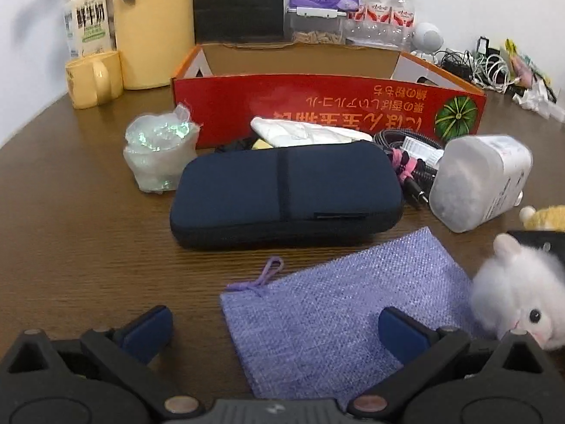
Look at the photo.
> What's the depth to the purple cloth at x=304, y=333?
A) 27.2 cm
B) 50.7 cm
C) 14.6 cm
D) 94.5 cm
C)
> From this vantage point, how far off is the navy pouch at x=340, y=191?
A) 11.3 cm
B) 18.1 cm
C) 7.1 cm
B)
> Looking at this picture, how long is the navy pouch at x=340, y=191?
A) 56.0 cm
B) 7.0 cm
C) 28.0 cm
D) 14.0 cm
D)
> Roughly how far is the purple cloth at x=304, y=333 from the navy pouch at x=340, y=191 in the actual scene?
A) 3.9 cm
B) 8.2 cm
B)
